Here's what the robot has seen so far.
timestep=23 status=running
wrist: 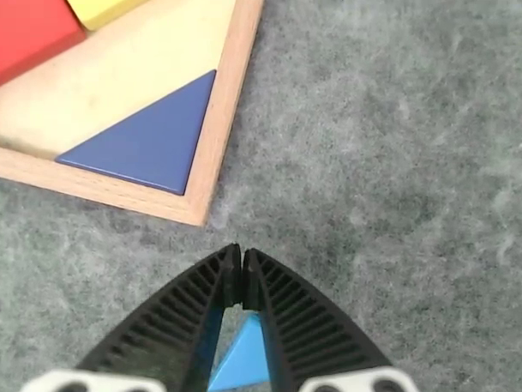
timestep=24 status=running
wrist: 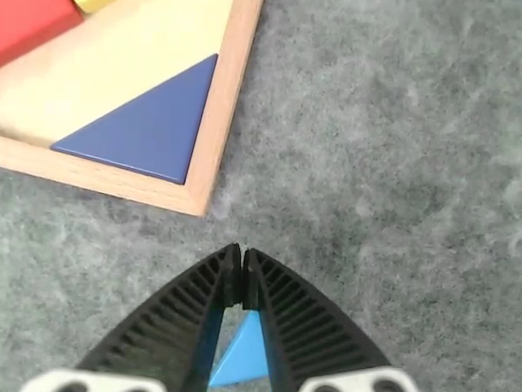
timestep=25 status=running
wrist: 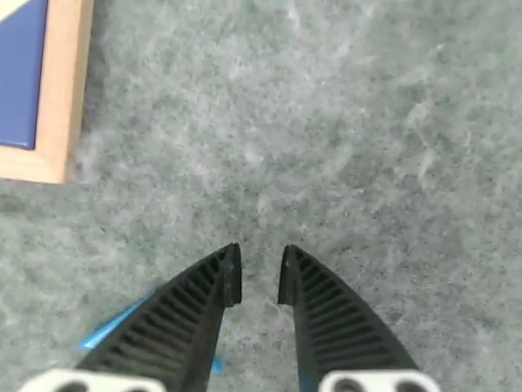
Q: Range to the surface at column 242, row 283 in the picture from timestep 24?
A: Approx. 13 cm
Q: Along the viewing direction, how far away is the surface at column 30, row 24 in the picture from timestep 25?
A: Approx. 12 cm
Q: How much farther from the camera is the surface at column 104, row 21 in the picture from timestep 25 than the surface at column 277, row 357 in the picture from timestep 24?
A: 4 cm
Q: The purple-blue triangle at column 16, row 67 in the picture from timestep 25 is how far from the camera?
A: Approx. 12 cm
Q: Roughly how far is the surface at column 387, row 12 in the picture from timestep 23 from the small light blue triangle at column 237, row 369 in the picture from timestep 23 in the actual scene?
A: Approx. 15 cm
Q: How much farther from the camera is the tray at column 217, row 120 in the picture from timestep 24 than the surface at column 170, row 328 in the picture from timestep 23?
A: 5 cm
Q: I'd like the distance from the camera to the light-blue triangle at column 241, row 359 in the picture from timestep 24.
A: Approx. 15 cm
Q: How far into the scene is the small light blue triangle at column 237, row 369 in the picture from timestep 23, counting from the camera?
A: Approx. 15 cm
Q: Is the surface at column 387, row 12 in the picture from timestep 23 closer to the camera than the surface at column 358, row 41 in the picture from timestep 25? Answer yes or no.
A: No
